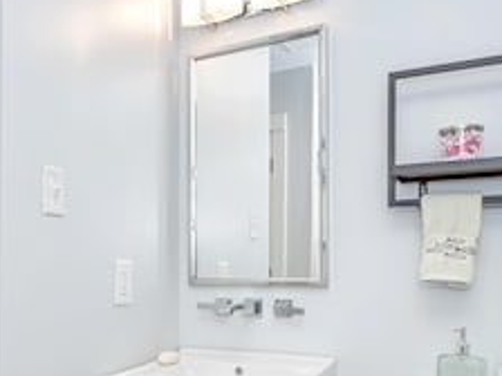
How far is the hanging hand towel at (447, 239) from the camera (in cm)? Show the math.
Edges: (452, 191), (449, 286)
Actual size ≈ 24.5 cm
Size in pixels = √((452 − 449)² + (286 − 191)²) = 95 px
Focal length ≈ 610 px
Depth = focal length × actual size / size in pixels = 610 × 24.5 / 95 = 157.3 cm
